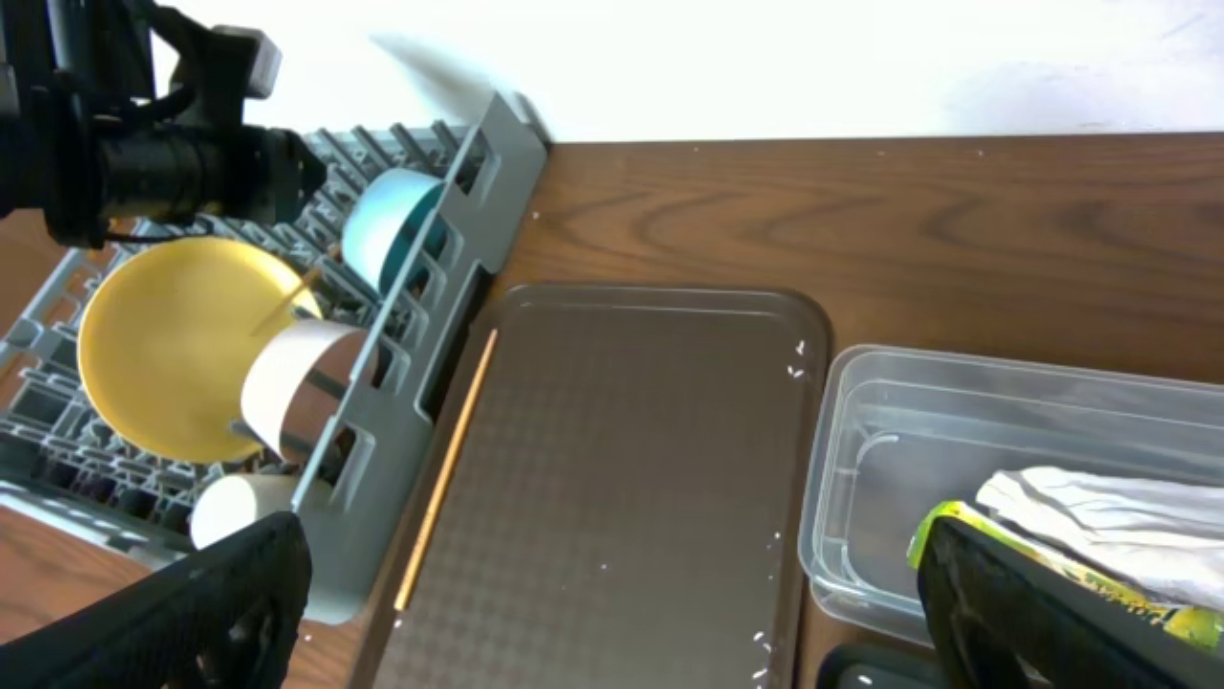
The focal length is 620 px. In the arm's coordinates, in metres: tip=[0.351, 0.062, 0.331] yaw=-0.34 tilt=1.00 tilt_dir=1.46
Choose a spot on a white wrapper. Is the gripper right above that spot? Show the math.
White wrapper: pixel (1108, 502)
Where the gripper would land: (797, 673)
Offset right in the picture ≈ 0.178 m
Offset up in the picture ≈ 0.079 m
Picture right, in the arm's axes = (cos(yaw), sin(yaw)) = (cos(-0.34), sin(-0.34)) = (0.943, -0.333)
Picture up, in the arm's axes = (-sin(yaw), cos(yaw)) = (0.333, 0.943)
Move = offset right · picture right + offset up · picture up = 0.178 · (0.943, -0.333) + 0.079 · (0.333, 0.943) = (0.194, 0.015) m
Goal = tip + move = (0.351, 0.062) + (0.194, 0.015) = (0.545, 0.077) m
Length of the move = √(0.194² + 0.015²) = 0.195 m
Lined up (within 0.02 m)? 0.195 ≥ 0.02, so no
